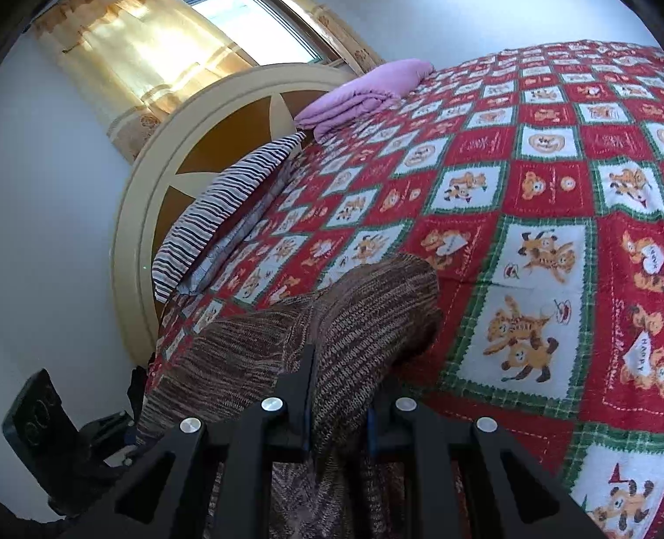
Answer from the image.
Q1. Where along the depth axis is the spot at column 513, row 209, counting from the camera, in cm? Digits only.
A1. 20.4

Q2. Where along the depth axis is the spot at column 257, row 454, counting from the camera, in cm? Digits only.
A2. 5.3

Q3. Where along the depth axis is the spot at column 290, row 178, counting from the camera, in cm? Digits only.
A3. 86.6

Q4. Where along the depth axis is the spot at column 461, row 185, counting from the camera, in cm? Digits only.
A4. 27.2

